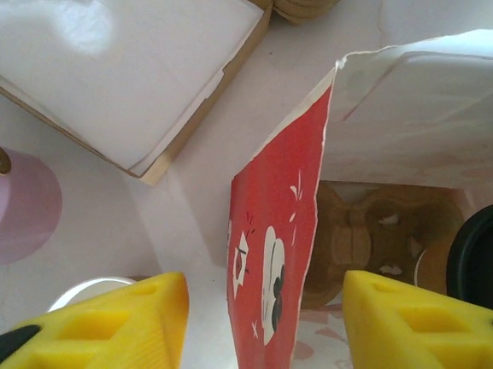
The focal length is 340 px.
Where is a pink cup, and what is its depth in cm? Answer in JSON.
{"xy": [24, 197], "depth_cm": 26.3}
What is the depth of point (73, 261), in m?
0.311
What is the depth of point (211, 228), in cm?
32.7
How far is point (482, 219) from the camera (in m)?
0.157
